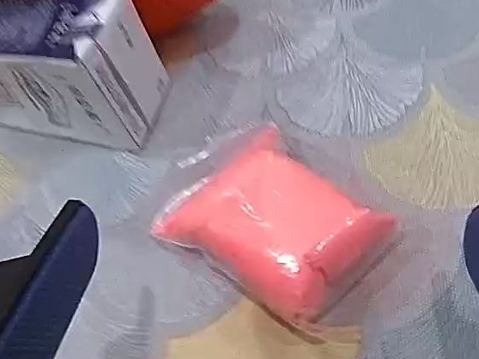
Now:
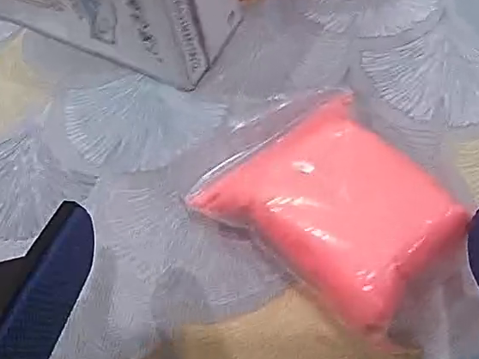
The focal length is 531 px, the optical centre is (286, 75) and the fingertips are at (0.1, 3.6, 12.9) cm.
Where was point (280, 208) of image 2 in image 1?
[223, 231]
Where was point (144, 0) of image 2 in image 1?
[82, 87]
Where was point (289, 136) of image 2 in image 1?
[222, 173]
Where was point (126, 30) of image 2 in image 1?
[76, 112]
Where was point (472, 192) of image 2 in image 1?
[385, 188]
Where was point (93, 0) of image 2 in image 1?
[44, 93]
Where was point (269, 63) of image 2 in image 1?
[200, 115]
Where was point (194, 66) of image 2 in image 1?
[136, 132]
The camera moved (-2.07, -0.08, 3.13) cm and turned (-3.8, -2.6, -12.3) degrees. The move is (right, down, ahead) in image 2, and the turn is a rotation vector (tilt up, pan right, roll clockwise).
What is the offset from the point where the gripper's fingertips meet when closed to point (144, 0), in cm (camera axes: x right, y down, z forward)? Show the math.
In image 1: (82, 87)
Lens distortion: too large to triangulate
Estimated depth: about 15.0 cm
Right of the camera = (x - centre x) * depth / focal length = (144 - 286) * 15.0 / 531 = -4.0 cm
Down from the camera = (y - centre y) * depth / focal length = (0 - 75) * 15.0 / 531 = -2.1 cm
From the fingertips = (right, down, depth) - fingertips = (-4.0, -2.1, 15.0) - (0.1, 3.6, 12.9) = (-4.1, -5.7, 2.1) cm
Between the fingers? no
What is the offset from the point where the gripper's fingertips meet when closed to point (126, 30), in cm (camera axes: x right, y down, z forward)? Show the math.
In image 1: (76, 112)
Lens distortion: too large to triangulate
Estimated depth: about 16.7 cm
Right of the camera: about -5.2 cm
Down from the camera: about -1.5 cm
From the fingertips = (right, down, depth) - fingertips = (-5.2, -1.5, 16.7) - (0.1, 3.6, 12.9) = (-5.3, -5.1, 3.8) cm
Between the fingers? no
